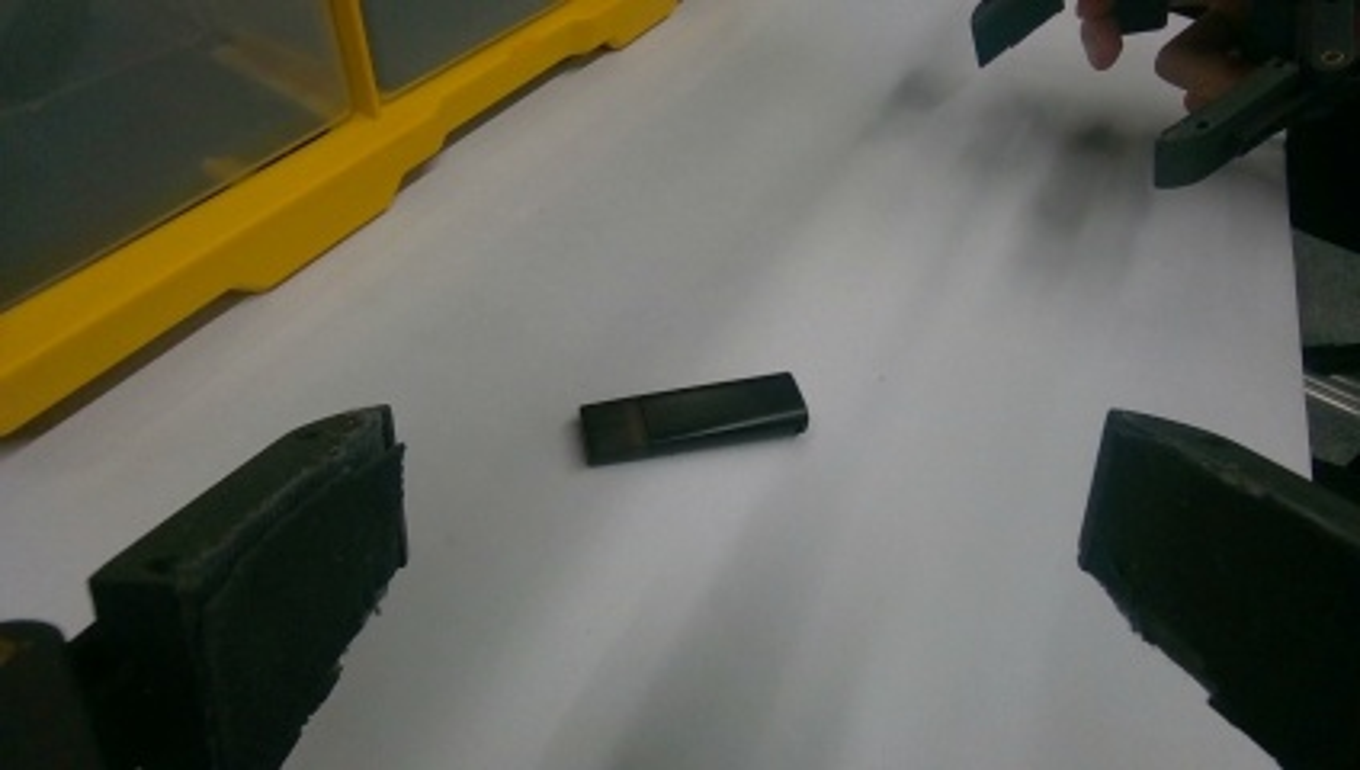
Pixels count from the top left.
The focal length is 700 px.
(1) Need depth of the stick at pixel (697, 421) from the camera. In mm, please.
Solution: Approximately 185mm.
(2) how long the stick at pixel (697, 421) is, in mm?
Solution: Approximately 61mm.
